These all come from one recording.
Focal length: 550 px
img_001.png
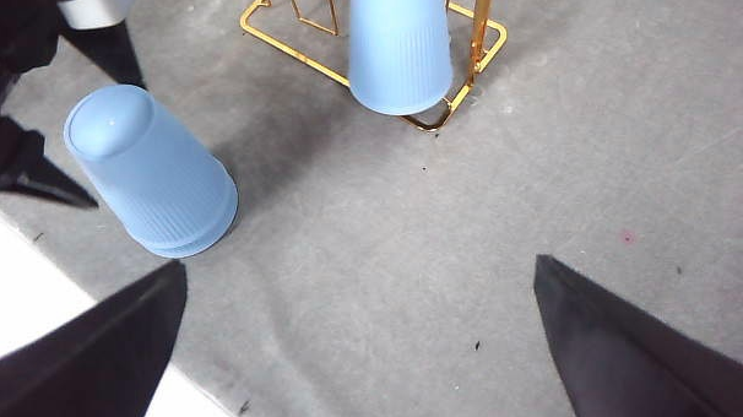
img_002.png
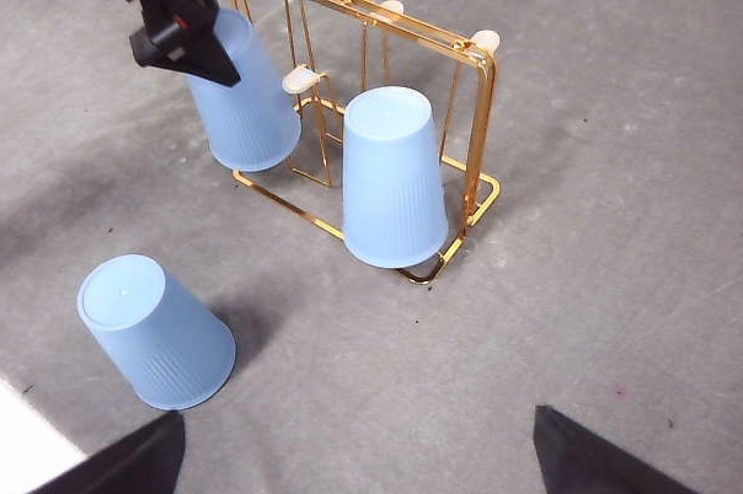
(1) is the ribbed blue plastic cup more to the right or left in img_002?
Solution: left
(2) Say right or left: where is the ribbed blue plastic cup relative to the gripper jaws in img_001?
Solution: left
